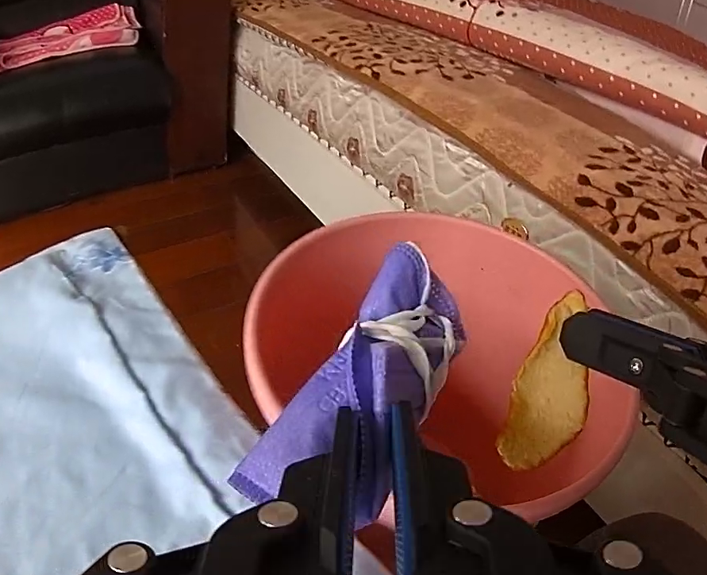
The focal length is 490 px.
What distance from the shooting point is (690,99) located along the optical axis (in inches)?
21.19

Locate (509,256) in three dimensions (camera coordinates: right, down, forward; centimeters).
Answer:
(11.3, -2.2, 34.1)

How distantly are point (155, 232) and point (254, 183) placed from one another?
336mm

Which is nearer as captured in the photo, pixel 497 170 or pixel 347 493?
pixel 347 493

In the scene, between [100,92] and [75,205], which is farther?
[75,205]

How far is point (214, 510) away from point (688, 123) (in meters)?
0.741

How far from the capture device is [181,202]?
4.109ft

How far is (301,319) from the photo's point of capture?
1.006 feet

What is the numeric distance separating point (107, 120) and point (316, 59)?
1.941 ft

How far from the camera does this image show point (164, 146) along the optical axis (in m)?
1.240

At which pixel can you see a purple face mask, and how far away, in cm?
(372, 351), 13.1 cm

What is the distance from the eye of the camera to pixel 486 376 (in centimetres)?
39.2

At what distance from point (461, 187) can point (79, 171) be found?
100.3 cm

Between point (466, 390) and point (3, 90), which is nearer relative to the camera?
point (466, 390)

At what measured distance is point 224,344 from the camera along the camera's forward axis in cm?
93.1

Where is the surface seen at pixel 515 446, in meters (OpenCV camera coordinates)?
(0.060, 0.059, 0.168)

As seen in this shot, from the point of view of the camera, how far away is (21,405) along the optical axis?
8.86 inches

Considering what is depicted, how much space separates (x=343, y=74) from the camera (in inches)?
33.40
